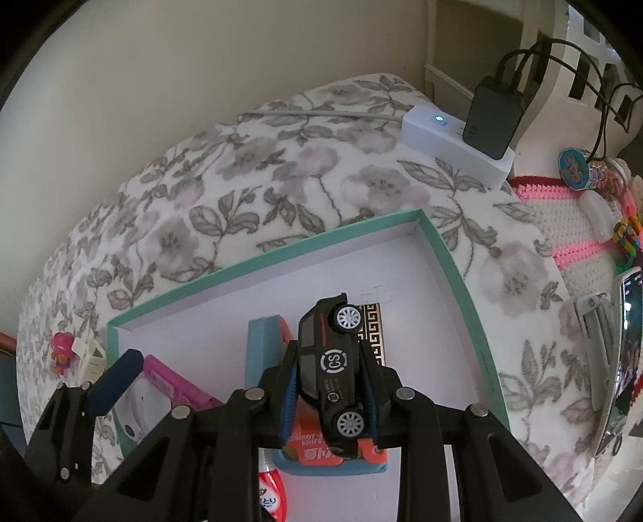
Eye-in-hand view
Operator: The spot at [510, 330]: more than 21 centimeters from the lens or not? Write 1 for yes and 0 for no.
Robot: 0
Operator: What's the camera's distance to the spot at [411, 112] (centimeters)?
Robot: 19.5
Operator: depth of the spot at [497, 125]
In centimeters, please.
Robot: 13.2
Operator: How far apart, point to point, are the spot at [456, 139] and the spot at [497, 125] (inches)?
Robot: 1.9
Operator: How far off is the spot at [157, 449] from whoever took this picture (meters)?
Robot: 0.048
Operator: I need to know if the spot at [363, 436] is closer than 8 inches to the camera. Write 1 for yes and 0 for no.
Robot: 1
